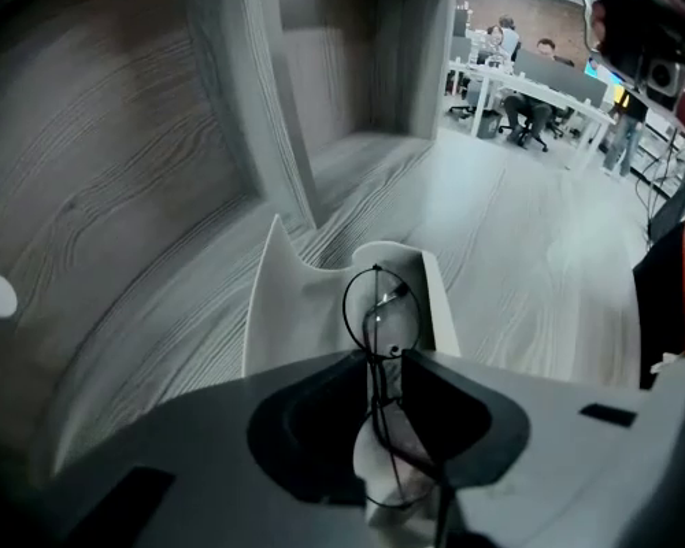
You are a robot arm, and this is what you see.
Q: Tell me the distance from the viewpoint to the point at <548, 218>. [m] Leave out the unit.
A: 0.153
Q: What's the depth of the point at <567, 191> in this frame? [m] Leave out the unit.
A: 0.167
Q: What's the depth of the point at <362, 191> in this frame? [m] Leave out the unit.
A: 0.209
Q: Estimate the distance between the camera and the point at <461, 184>. [m] Leave out the unit.
A: 0.197
Q: Report the point-to-point distance between the point at <461, 184> and the point at <213, 282>. [m] Leave out the unit.
A: 0.273
